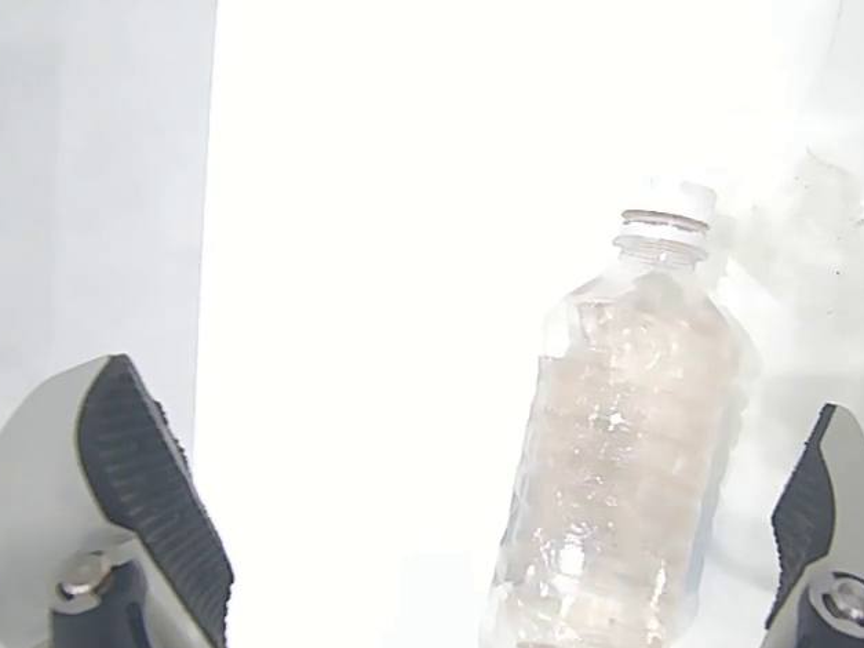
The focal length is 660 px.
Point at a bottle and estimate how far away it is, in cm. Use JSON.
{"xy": [638, 360], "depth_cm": 20.9}
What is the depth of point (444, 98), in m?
0.282
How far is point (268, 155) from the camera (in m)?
0.316
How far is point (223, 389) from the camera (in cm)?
33.3
